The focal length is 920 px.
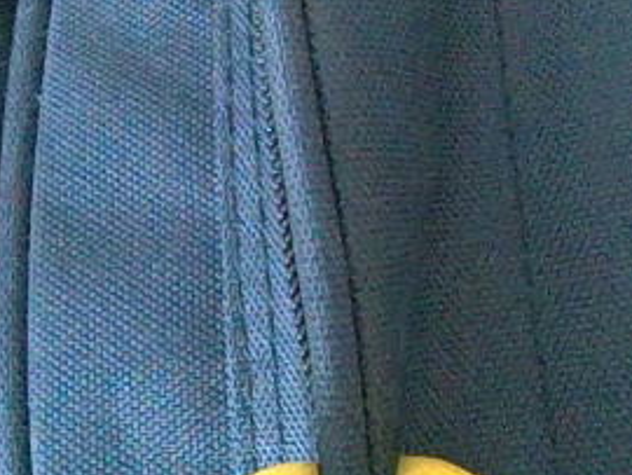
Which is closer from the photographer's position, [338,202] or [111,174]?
[338,202]

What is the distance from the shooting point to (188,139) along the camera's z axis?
11.4 cm

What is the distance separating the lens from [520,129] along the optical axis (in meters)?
0.116

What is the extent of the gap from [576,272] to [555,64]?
27 millimetres

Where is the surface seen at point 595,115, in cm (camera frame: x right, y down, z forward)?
(3.5, -1.5, 11.3)

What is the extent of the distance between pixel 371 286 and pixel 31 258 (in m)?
0.049

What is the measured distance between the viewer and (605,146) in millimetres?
113

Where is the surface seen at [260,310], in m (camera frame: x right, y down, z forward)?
(-0.006, 0.008, 0.101)

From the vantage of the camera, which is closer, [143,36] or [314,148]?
[314,148]

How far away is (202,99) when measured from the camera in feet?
0.376

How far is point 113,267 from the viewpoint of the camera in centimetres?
11.5

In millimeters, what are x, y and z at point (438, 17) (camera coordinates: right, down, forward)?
(15, -28, 112)

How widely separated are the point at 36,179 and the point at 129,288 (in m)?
0.021

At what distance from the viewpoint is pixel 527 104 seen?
0.116 meters

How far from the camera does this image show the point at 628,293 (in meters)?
0.110

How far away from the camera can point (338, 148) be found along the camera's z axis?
9.4 centimetres

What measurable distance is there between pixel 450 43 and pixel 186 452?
59mm

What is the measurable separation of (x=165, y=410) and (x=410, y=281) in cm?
3.3

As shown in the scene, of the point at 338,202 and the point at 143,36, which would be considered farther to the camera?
the point at 143,36

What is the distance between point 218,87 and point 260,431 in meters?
0.041

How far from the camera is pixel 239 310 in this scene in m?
0.106
